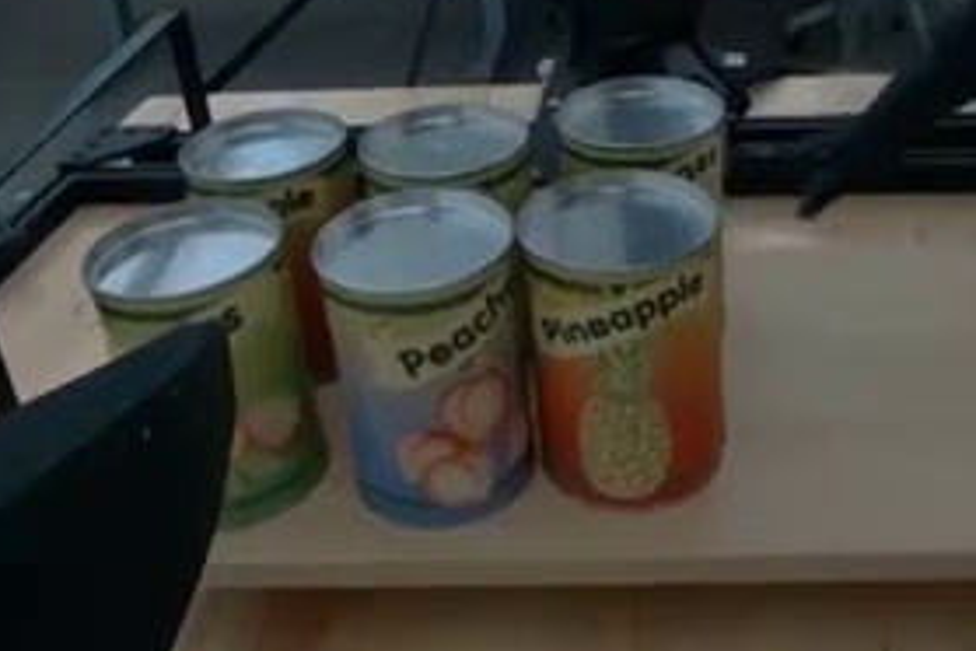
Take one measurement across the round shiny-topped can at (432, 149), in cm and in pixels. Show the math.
True size ≈ 6.7 cm
Opposite edges: (358, 140), (528, 162)
Size in the image = √((528 − 358)² + (162 − 140)²) = 171 px
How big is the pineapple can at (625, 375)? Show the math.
True size ≈ 11.4 cm
Opposite edges: (616, 172), (631, 504)
Size in the image = √((631 − 616)² + (504 − 172)²) = 332 px
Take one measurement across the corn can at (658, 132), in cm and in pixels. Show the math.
True size ≈ 6.8 cm
Opposite edges: (554, 117), (727, 142)
Size in the image = √((727 − 554)² + (142 − 117)²) = 175 px
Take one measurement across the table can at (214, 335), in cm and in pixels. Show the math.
True size ≈ 11.3 cm
Opposite edges: (164, 206), (282, 510)
Size in the image = √((282 − 164)² + (510 − 206)²) = 326 px
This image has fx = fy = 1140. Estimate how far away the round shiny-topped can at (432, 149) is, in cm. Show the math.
Distance = focal length × true size ÷ size in the image = 1140 × 6.7 ÷ 171 = 44.7 cm
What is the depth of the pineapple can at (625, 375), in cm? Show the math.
Distance = focal length × true size ÷ size in the image = 1140 × 11.4 ÷ 332 = 39.1 cm
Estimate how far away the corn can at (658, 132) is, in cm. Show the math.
Distance = focal length × true size ÷ size in the image = 1140 × 6.8 ÷ 175 = 44.3 cm
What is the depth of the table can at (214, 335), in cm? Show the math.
Distance = focal length × true size ÷ size in the image = 1140 × 11.3 ÷ 326 = 39.5 cm
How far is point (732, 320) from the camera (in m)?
0.491
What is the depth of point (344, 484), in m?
0.409
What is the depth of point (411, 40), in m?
3.317
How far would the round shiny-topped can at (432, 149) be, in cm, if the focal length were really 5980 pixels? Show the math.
Distance = focal length × true size ÷ size in the image = 5980 × 6.7 ÷ 171 = 234.3 cm
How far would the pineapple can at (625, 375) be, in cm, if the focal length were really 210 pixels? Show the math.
Distance = focal length × true size ÷ size in the image = 210 × 11.4 ÷ 332 = 7.2 cm
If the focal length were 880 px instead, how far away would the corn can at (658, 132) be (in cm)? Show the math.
Distance = focal length × true size ÷ size in the image = 880 × 6.8 ÷ 175 = 34.2 cm
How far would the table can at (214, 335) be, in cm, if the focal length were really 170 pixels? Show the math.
Distance = focal length × true size ÷ size in the image = 170 × 11.3 ÷ 326 = 5.9 cm
